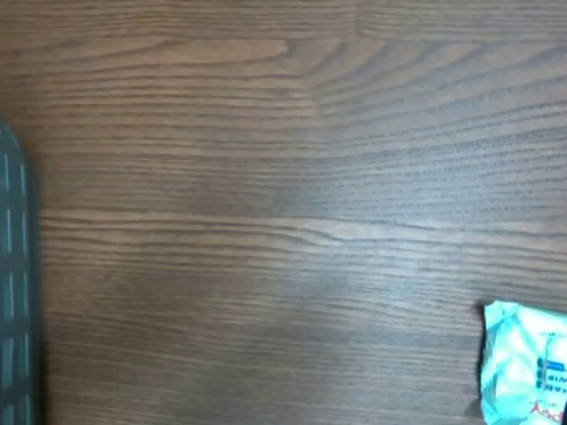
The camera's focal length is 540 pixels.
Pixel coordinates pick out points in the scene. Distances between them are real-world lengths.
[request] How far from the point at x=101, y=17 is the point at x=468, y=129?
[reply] 0.266 meters
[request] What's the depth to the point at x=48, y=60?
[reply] 0.375 meters
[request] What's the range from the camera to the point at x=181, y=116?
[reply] 0.368 meters
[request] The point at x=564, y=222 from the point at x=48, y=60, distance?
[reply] 0.367 meters
